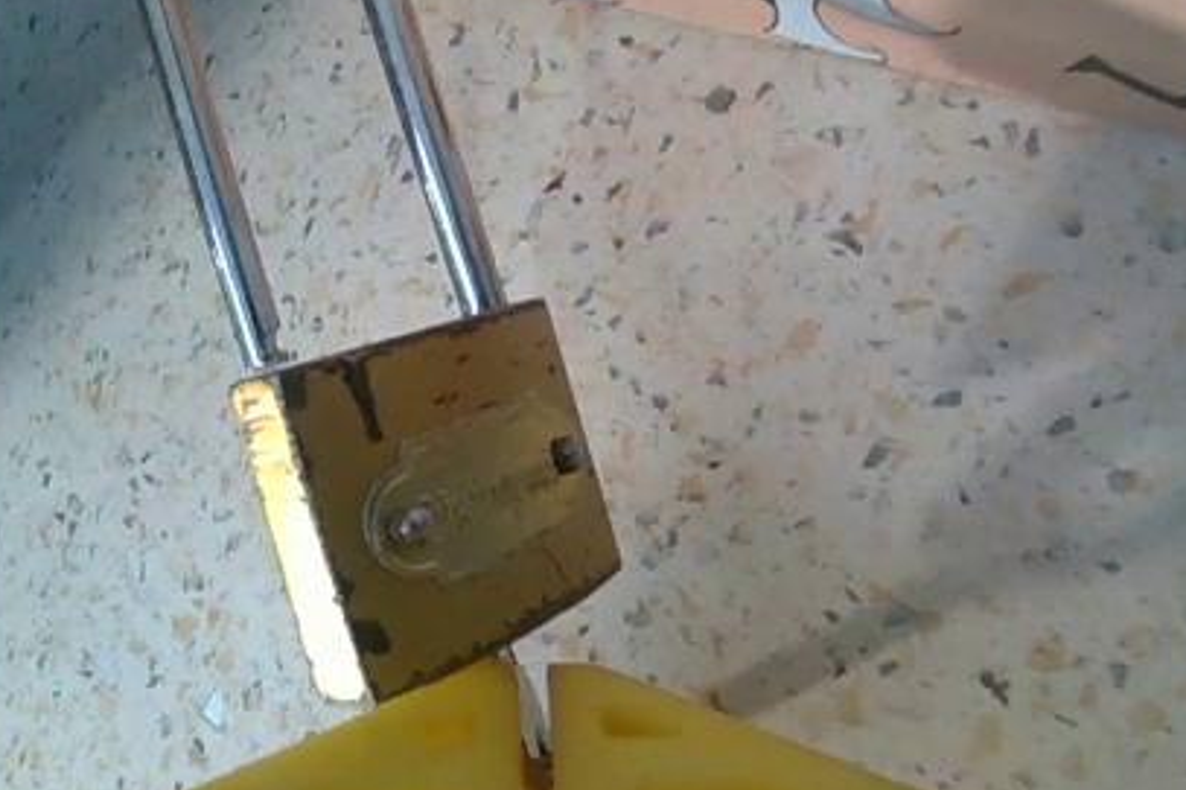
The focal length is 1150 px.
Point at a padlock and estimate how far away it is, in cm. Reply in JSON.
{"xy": [432, 497], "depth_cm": 8.9}
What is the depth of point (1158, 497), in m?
0.09
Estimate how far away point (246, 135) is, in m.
0.18
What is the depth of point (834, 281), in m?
0.11
